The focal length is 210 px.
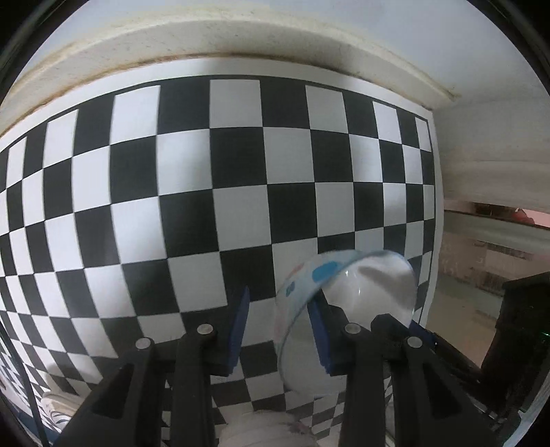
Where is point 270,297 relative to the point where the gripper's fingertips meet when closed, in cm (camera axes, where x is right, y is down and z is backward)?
(-0.4, 1.7, -3.4)

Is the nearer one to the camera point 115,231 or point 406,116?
point 115,231

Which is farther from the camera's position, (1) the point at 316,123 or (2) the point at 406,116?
(2) the point at 406,116

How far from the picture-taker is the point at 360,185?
0.582 feet

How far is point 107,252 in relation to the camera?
11.6cm

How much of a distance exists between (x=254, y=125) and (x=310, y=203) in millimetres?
74

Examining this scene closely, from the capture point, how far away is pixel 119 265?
0.121 meters

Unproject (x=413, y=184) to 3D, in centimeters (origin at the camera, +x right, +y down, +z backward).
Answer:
(16.1, -5.7, -20.4)

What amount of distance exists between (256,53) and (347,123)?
0.100m

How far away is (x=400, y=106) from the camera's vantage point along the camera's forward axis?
18.2cm

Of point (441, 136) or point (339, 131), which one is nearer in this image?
point (339, 131)

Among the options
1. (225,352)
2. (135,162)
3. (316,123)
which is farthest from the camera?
(316,123)

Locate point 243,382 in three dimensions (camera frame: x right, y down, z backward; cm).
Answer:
(-3.2, 15.1, -17.4)

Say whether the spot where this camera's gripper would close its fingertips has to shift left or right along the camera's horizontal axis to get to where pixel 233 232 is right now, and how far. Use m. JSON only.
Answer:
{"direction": "left", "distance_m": 0.029}

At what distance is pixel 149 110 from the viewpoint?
0.364ft

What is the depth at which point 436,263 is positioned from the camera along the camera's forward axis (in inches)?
9.94

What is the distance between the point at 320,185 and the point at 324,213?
0.022 m

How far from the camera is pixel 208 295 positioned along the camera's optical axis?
0.147 metres

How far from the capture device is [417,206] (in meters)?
0.212

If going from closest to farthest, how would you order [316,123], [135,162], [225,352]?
[225,352] → [135,162] → [316,123]

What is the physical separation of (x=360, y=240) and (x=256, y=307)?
0.366 feet

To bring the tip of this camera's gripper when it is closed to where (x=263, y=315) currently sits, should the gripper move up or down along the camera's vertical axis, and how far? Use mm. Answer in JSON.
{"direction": "down", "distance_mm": 32}

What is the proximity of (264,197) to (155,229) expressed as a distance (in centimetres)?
8.0

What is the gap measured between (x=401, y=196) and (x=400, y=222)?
28 millimetres

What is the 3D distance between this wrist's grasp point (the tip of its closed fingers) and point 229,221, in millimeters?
56

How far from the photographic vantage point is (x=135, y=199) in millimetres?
118

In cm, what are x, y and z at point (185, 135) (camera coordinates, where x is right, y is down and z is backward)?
(-6.1, -6.7, -12.4)
